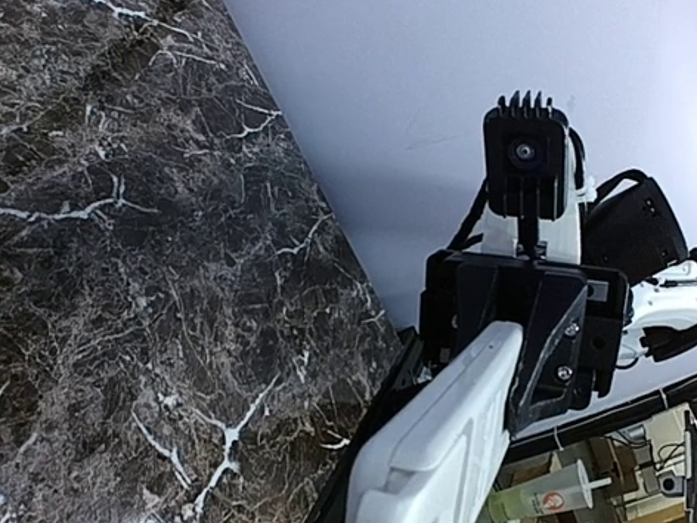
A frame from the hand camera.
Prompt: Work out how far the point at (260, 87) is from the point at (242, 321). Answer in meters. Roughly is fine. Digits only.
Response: 0.40

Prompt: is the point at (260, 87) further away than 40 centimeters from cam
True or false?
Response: true

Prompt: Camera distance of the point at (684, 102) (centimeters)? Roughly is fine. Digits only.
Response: 62

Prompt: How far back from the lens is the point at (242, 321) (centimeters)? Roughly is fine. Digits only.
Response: 48

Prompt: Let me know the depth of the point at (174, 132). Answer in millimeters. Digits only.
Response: 501

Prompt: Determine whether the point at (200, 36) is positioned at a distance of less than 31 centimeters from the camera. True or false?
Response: false

